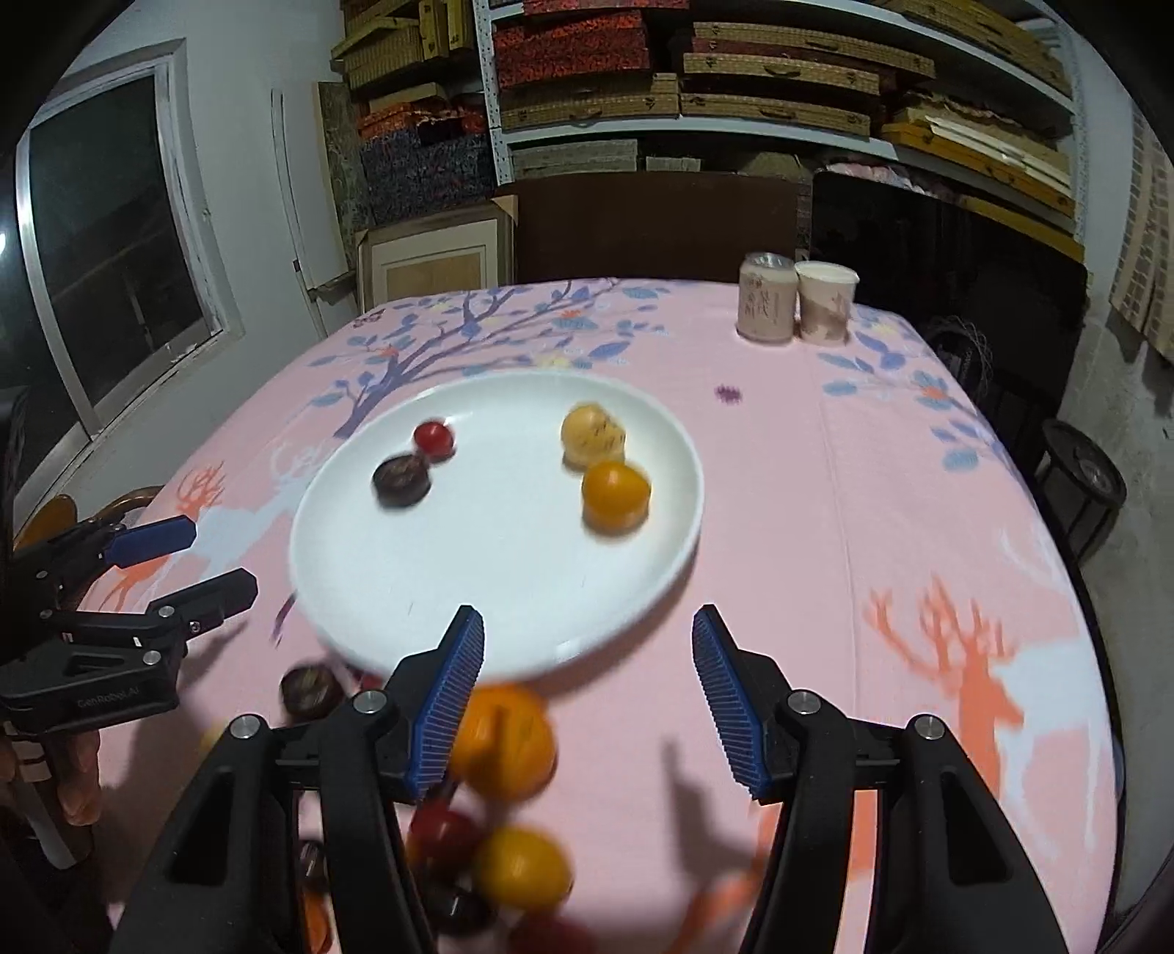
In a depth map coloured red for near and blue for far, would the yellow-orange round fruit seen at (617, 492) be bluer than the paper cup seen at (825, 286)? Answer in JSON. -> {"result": "no"}
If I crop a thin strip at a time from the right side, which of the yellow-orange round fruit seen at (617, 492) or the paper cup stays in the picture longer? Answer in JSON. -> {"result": "the yellow-orange round fruit"}
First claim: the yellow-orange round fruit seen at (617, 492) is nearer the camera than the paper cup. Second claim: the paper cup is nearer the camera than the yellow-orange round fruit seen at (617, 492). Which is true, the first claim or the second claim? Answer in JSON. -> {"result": "the first claim"}
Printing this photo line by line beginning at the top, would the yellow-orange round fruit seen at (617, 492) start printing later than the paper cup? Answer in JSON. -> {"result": "yes"}
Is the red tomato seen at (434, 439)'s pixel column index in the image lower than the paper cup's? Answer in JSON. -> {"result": "yes"}
